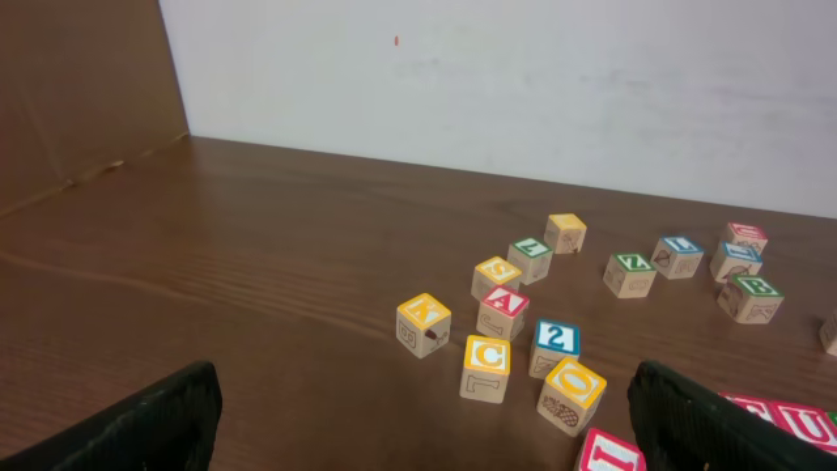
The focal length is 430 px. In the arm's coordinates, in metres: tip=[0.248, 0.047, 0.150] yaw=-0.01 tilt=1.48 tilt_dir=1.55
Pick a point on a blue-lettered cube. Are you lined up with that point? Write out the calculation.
Blue-lettered cube: pixel (556, 342)
Going straight down, the gripper lands: below the image
Offset right in the image ≈ 0.102 m
Offset up in the image ≈ 0.148 m
Image right, in the arm's axes = (cos(yaw), sin(yaw)) = (cos(-0.01), sin(-0.01)) = (1.000, -0.010)
Image up, in the arm's axes = (-sin(yaw), cos(yaw)) = (0.010, 1.000)
Move = offset right * image right + offset up * image up = 0.102 * (1.000, -0.010) + 0.148 * (0.010, 1.000) = (0.103, 0.147) m
Target = tip + move = (0.248, 0.047) + (0.103, 0.147) = (0.351, 0.194) m
Length of the move = sqrt(0.103^2 + 0.147^2) = 0.179 m
Lined up (within 0.02 m)? 0.179 >= 0.02, so no
